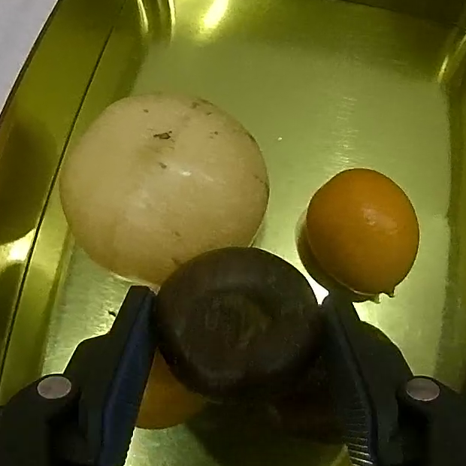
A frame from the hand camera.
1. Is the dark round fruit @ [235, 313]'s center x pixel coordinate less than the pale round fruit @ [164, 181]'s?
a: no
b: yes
a
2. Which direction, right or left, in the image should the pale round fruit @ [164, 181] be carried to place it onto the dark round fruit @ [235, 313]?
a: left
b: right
b
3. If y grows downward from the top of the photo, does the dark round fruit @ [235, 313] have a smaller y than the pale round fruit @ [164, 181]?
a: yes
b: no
b
